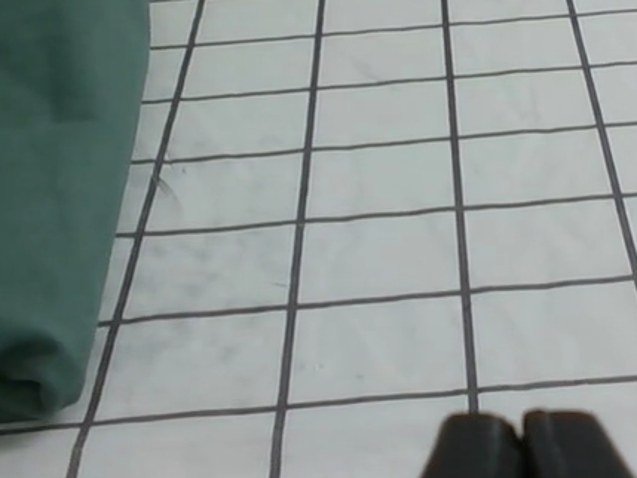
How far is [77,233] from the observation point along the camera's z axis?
0.362 metres

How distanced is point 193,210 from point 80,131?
0.041 meters

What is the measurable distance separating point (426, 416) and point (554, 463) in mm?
239

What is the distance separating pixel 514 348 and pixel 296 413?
2.31 inches

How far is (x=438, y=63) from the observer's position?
1.542 ft

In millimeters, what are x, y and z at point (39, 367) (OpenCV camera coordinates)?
(-64, 30, 324)

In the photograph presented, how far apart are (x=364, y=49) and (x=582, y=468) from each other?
397 mm

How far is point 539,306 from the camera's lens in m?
0.360

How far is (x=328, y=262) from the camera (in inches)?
15.14

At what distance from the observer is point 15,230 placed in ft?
1.168

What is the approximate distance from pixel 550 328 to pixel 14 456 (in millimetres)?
137

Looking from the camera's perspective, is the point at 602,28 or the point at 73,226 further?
the point at 602,28

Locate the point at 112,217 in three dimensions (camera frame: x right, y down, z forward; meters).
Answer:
(-0.057, -0.006, 0.379)

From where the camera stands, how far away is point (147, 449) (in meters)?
0.333

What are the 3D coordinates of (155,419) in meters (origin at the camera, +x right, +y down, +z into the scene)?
(-0.040, 0.044, 0.340)

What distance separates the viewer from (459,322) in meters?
0.358

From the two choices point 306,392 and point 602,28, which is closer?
point 306,392

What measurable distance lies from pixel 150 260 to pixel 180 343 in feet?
0.125

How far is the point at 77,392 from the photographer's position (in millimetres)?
338

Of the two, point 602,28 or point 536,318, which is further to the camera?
point 602,28

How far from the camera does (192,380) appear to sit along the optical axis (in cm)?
35.1
